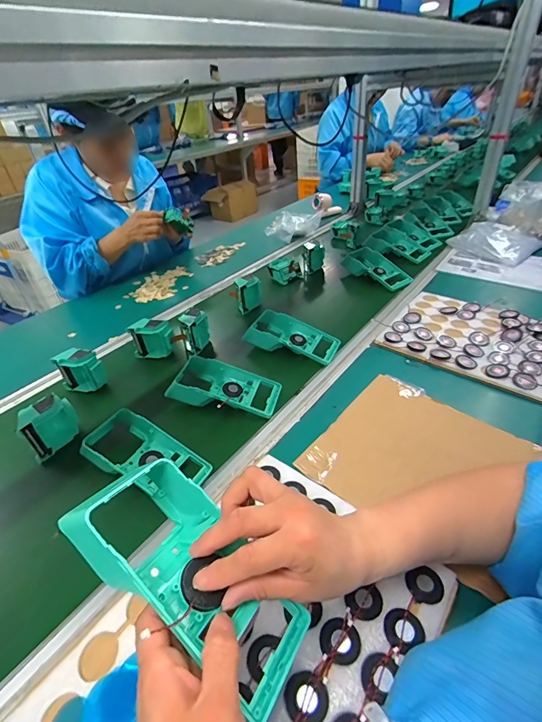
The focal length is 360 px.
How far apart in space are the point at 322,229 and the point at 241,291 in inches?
24.59

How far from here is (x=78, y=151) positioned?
986 mm

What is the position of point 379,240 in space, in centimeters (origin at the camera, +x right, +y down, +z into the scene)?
(34.0, -37.8, 112.9)

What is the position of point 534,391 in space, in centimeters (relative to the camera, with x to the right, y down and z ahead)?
(43.6, 5.0, 59.7)

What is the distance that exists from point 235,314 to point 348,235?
560mm

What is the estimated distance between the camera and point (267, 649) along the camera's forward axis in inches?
12.22

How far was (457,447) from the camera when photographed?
0.529m

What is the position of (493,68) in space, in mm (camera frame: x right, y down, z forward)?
(583, -767, 946)

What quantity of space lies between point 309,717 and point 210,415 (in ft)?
1.356

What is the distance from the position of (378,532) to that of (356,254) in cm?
94.1

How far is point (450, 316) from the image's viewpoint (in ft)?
2.603

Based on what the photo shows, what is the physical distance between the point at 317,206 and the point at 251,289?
783 millimetres

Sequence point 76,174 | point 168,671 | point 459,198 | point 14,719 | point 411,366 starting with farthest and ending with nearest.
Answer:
point 459,198 > point 76,174 > point 411,366 > point 14,719 > point 168,671

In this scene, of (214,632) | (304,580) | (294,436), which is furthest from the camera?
(294,436)

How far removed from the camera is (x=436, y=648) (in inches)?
10.14

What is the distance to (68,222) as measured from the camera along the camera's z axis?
3.255 ft

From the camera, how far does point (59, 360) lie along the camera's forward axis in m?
0.652

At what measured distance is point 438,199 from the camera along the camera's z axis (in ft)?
4.758

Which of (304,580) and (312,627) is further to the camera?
(312,627)

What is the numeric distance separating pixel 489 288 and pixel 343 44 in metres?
0.666

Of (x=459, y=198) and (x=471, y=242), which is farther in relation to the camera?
(x=459, y=198)

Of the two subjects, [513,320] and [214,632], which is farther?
[513,320]

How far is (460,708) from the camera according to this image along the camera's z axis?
213mm
